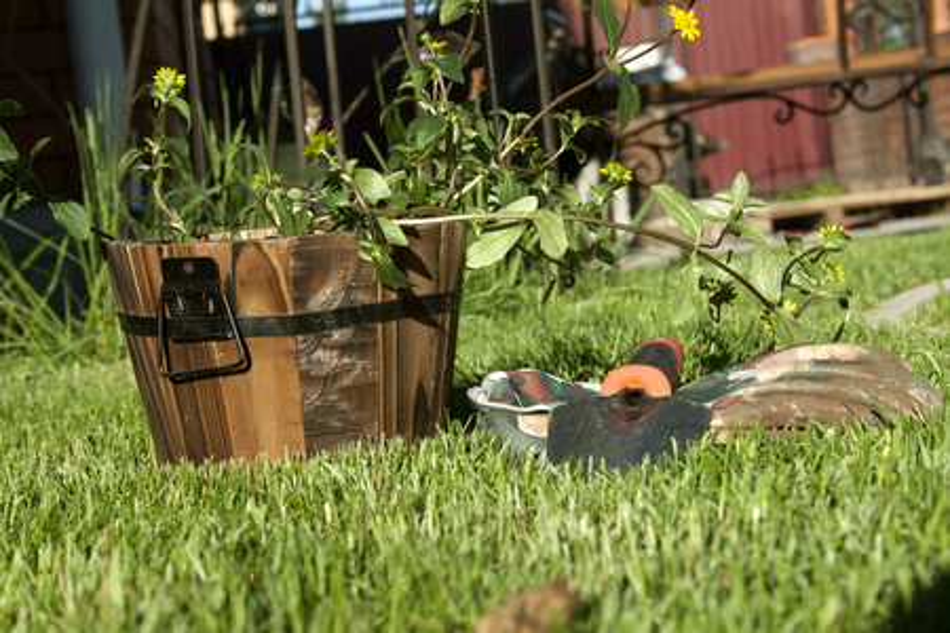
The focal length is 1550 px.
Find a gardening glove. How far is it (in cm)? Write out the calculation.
Location: (714, 404)
Endpoints: (486, 429), (925, 382)
Size in the image = sqrt((925 - 486)^2 + (429 - 382)^2) = 442 px
Physical size ≈ 24.1 cm
Distance from the camera = focal length * physical size / size in the image = 1550 * 24.1 / 442 = 84.5 cm
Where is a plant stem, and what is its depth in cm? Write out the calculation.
Location: (609, 224)
Endpoints: (393, 220), (773, 304)
Size in the image = sqrt((773 - 393)^2 + (304 - 220)^2) = 389 px
Physical size ≈ 22.0 cm
Distance from the camera = focal length * physical size / size in the image = 1550 * 22.0 / 389 = 87.7 cm
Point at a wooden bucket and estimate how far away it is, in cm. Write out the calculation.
Location: (288, 342)
Endpoints: (127, 342), (457, 330)
Size in the image = sqrt((457 - 127)^2 + (342 - 330)^2) = 330 px
Physical size ≈ 18.0 cm
Distance from the camera = focal length * physical size / size in the image = 1550 * 18.0 / 330 = 84.5 cm
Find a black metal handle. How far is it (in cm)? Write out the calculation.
Location: (201, 370)
Endpoints: (159, 340), (245, 349)
Size in the image = sqrt((245 - 159)^2 + (349 - 340)^2) = 86 px
Physical size ≈ 4.7 cm
Distance from the camera = focal length * physical size / size in the image = 1550 * 4.7 / 86 = 84.7 cm
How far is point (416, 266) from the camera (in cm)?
85.0
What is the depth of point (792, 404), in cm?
84.1
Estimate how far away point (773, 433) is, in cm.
83.3
